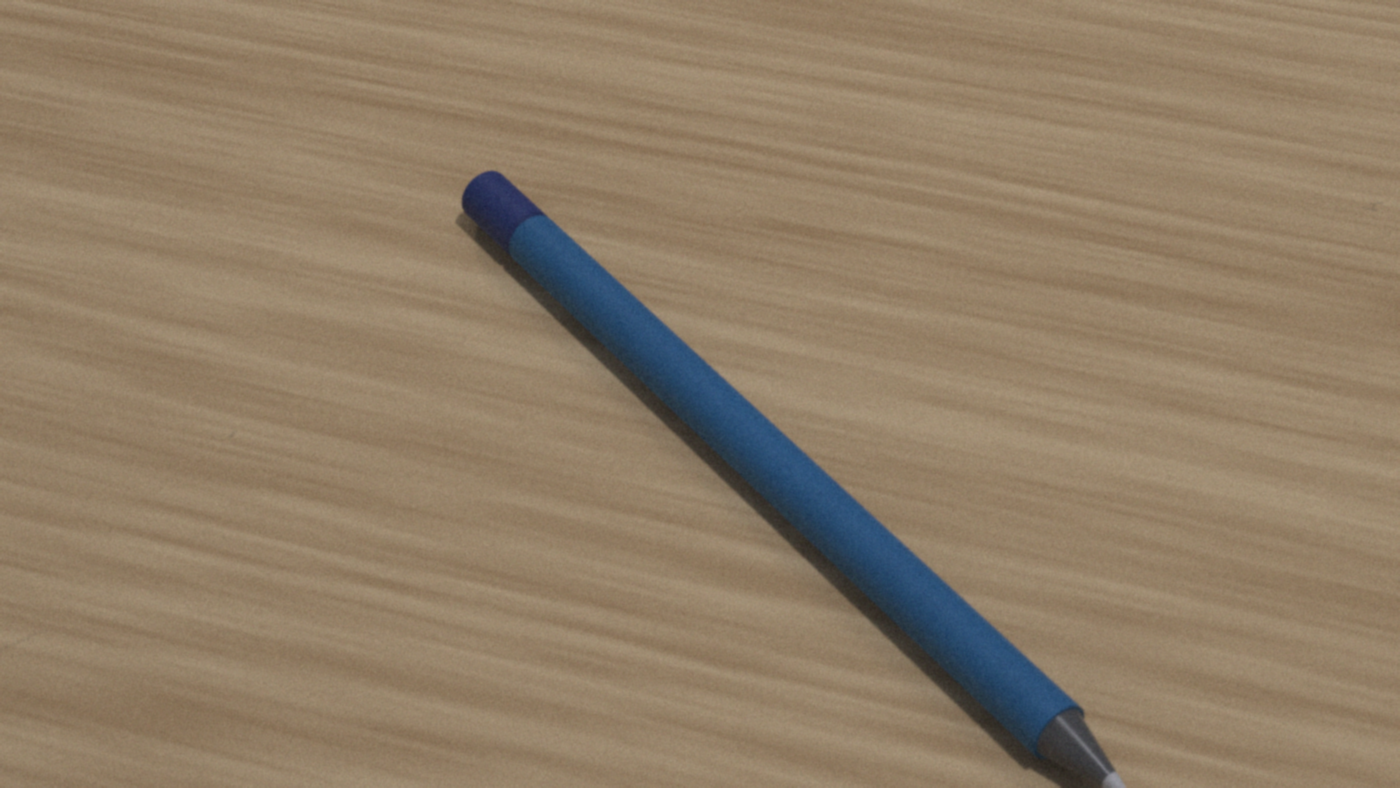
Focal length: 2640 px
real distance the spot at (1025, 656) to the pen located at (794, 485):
3.9 cm
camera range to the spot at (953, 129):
39.8 cm
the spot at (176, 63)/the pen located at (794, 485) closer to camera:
the pen located at (794, 485)
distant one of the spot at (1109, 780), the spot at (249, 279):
the spot at (249, 279)
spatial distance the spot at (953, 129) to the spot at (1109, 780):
12.9 cm
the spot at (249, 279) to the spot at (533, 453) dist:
5.6 cm
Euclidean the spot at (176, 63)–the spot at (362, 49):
2.9 cm
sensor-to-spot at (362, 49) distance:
41.8 cm
